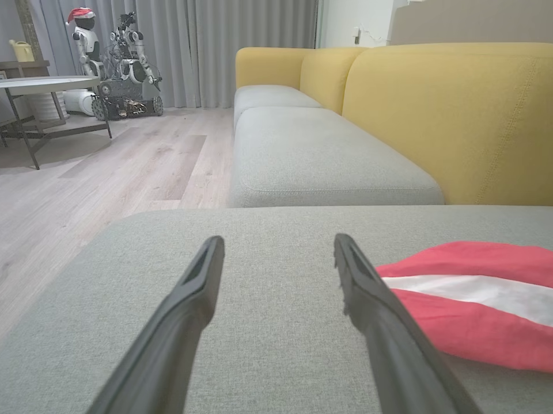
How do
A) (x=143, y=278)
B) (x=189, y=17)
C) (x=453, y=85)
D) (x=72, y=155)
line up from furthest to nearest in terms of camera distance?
(x=189, y=17) > (x=72, y=155) > (x=453, y=85) > (x=143, y=278)

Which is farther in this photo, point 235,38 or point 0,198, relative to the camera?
point 235,38

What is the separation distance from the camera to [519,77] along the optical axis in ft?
1.968

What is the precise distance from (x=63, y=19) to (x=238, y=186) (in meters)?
3.718

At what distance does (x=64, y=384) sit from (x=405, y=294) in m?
0.314

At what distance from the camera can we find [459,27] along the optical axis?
114.4 centimetres

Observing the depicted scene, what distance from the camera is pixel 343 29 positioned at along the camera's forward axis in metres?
2.466

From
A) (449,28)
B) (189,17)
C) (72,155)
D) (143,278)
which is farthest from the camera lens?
(189,17)

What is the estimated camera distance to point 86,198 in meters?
1.328

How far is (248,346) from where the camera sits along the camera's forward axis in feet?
0.855

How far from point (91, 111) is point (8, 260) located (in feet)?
7.959

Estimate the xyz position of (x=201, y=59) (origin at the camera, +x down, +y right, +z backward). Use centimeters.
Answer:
(-175.9, -88.7, -339.3)

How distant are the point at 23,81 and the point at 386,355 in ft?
8.121

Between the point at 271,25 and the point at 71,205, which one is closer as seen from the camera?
the point at 71,205

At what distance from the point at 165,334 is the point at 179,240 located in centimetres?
37.3

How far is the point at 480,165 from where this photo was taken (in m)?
0.685

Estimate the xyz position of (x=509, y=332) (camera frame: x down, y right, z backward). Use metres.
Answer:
(0.106, 0.198, -0.226)

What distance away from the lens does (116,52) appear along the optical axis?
2925mm

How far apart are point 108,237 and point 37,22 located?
377.4 cm

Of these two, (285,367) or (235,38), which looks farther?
(235,38)

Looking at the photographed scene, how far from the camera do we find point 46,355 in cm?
25.7

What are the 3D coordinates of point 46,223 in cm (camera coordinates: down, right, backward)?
(6.9, -93.8, -112.2)

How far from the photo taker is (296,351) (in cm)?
25.8
